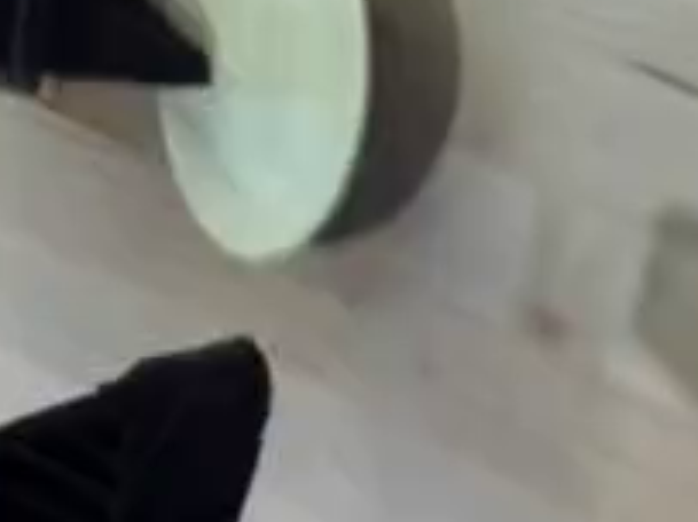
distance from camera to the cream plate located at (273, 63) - 397 mm
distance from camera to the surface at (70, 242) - 474 mm
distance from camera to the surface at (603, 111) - 371 mm
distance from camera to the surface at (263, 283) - 436 mm
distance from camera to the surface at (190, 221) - 448 mm
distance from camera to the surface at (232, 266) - 441 mm
